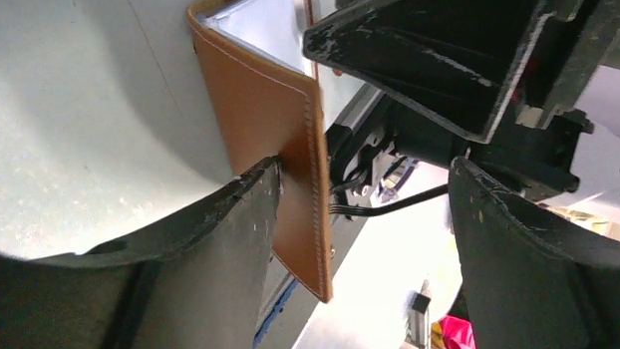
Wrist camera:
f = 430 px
1. Horizontal alignment with the brown leather folding wallet at <243, 20> requires moving which way, left or right?
left
2. Let me know the depth of the brown leather folding wallet at <243, 20>. In cm, please. Digits only.
19.2
